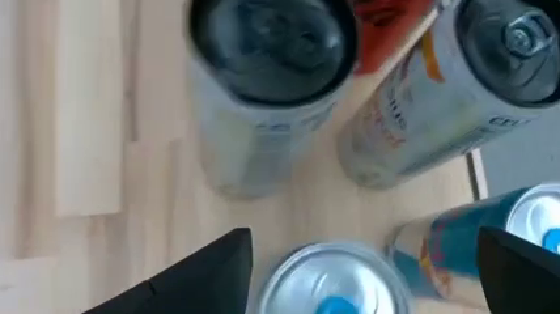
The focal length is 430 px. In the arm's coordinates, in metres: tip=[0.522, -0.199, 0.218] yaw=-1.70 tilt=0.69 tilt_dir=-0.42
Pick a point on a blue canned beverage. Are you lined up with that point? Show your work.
Blue canned beverage: at (548, 213)
Spot straight below the gripper: (337, 253)
Error right in the image ≈ 0.086 m
Error up in the image ≈ 0.017 m
Image right, in the arm's axes = (cos(yaw), sin(yaw)) = (cos(-1.70), sin(-1.70)) = (-0.129, -0.992)
Image up, in the arm's axes = (-sin(yaw), cos(yaw)) = (0.992, -0.129)
Move = error right × image right + error up × image up = 0.086 × (-0.129, -0.992) + 0.017 × (0.992, -0.129) = (0.006, -0.088) m
Target = tip + move = (0.522, -0.199) + (0.006, -0.088) = (0.528, -0.287) m
Distance to move = √(0.006² + (-0.088)²) = 0.088 m
Lined up (within 0.02 m)? 0.088 ≥ 0.02, so no
